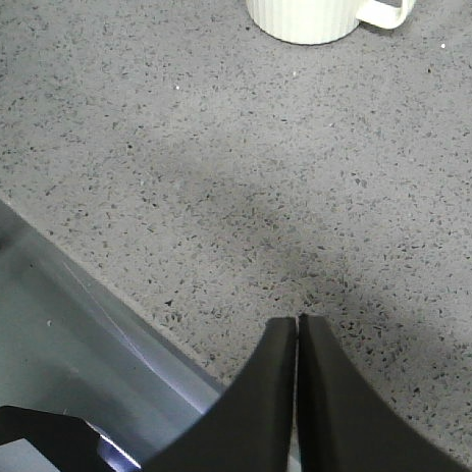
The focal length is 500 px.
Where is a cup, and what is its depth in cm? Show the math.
Location: (295, 20)
Edge pixels: (255, 22), (402, 22)
Size in the image = 402 - 255 = 147 px
Actual size ≈ 8.7 cm
Distance = focal length * actual size / size in the image = 500 * 8.7 / 147 = 29.6 cm
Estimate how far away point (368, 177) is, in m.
0.262
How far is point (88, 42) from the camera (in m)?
0.298
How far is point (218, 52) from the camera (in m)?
0.299
